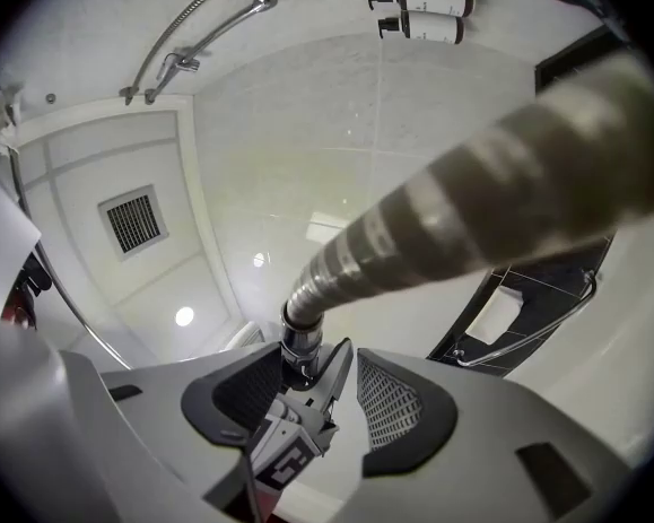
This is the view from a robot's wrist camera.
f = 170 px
distance camera the spot at pixel 404,349
Report lengths in millimetres. Use a full sentence.
The camera depth at the spot at pixel 404,349 is 695 mm.
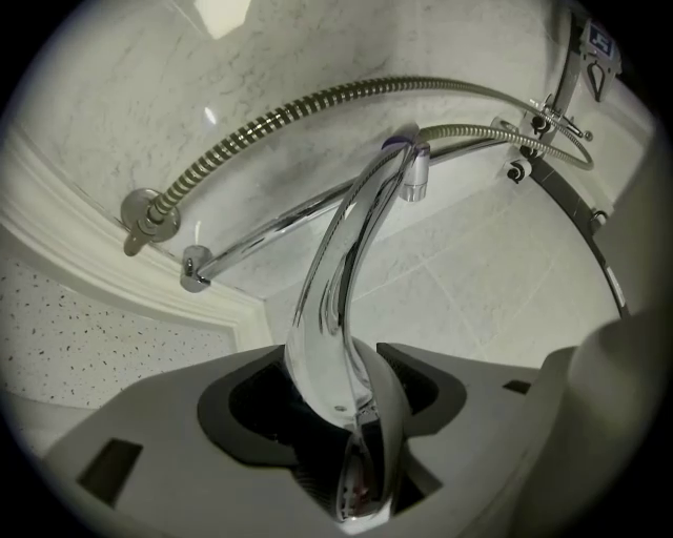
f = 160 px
distance camera the spot at pixel 369,336
Report lengths in millimetres. Use a full sentence.
The camera depth at the spot at pixel 369,336 is 301 mm.
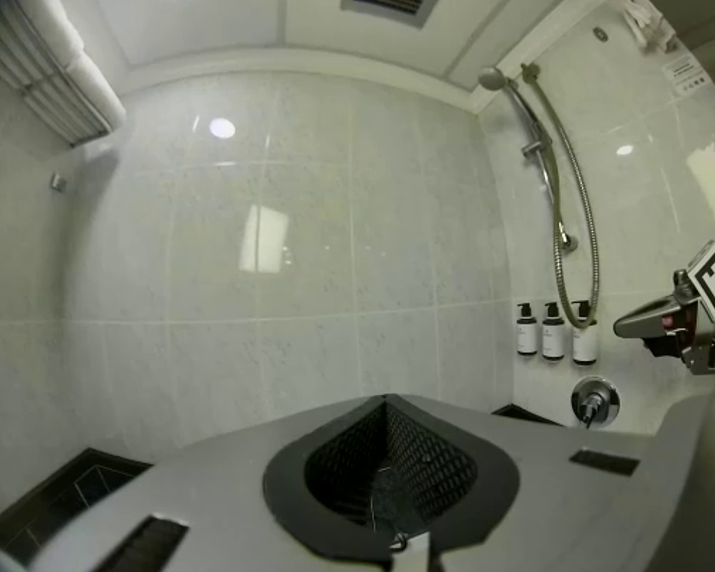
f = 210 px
distance camera the spot at pixel 210,268
Report lengths in millimetres. Use a full sentence.
The camera depth at the spot at pixel 210,268 is 463 mm.
